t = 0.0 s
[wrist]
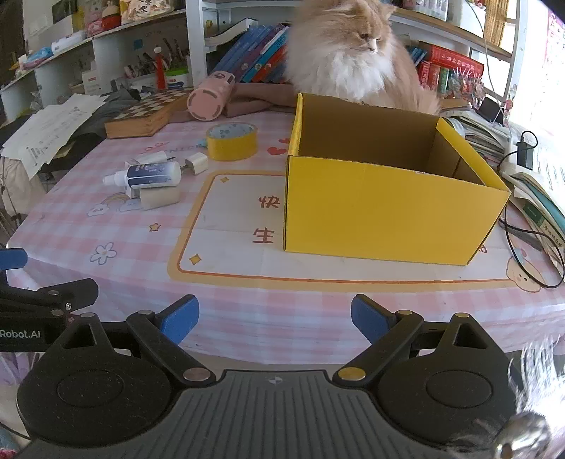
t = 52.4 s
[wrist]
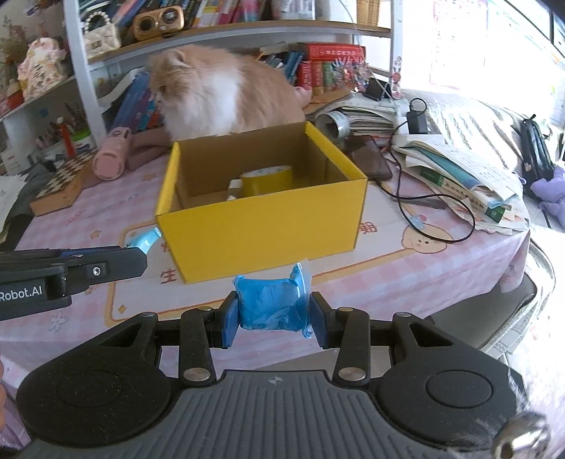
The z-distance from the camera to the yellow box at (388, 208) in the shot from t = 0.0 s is 22.7 cm.
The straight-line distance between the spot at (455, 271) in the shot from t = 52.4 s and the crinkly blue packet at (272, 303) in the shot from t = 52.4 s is 35.2 cm.
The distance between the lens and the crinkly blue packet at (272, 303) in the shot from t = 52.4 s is 13.4 cm.
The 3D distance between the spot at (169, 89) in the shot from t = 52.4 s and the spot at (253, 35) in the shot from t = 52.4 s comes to 56.5 cm.
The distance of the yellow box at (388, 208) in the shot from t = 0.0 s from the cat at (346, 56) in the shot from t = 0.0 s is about 27.9 cm.
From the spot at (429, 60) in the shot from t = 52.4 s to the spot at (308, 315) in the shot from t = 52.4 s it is 140.7 cm.
